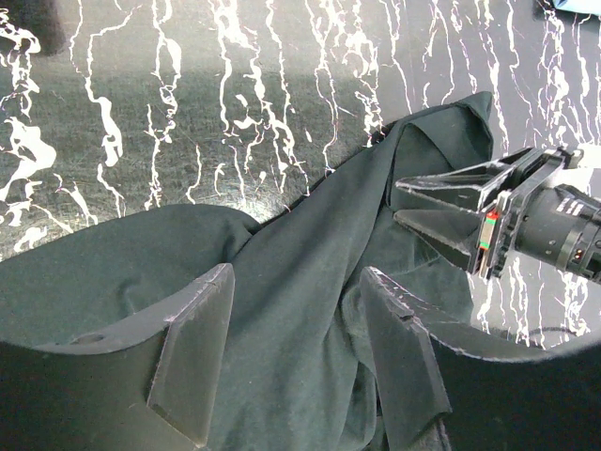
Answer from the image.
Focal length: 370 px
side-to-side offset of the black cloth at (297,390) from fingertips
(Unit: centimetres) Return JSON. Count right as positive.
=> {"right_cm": -0.2}
